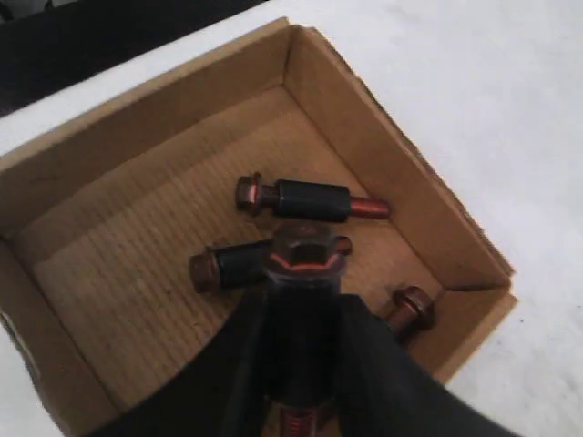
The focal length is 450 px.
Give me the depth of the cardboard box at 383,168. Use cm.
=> approximately 21.4 cm
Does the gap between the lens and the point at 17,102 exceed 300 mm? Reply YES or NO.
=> NO
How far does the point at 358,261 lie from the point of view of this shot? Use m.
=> approximately 0.217 m
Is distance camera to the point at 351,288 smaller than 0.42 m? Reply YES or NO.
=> YES
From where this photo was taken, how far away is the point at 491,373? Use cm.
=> approximately 21.7 cm
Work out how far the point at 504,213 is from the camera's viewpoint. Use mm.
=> approximately 249 mm
